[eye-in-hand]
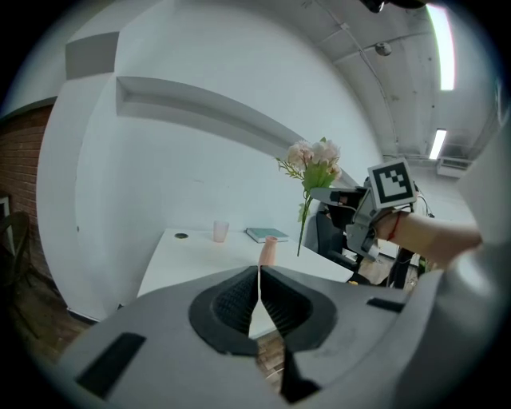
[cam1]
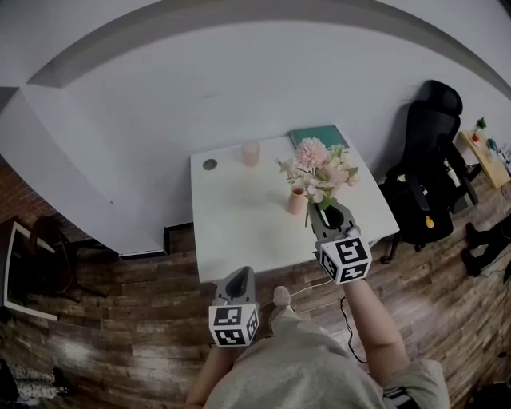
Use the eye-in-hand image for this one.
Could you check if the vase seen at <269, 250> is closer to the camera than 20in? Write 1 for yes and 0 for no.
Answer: 1
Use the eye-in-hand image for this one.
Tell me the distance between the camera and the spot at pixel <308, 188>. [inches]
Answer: About 10.2in.
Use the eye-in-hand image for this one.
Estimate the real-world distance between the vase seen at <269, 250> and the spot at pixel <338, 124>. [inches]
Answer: About 51.5in.
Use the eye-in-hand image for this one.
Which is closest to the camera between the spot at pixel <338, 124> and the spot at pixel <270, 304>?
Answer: The spot at pixel <270, 304>.
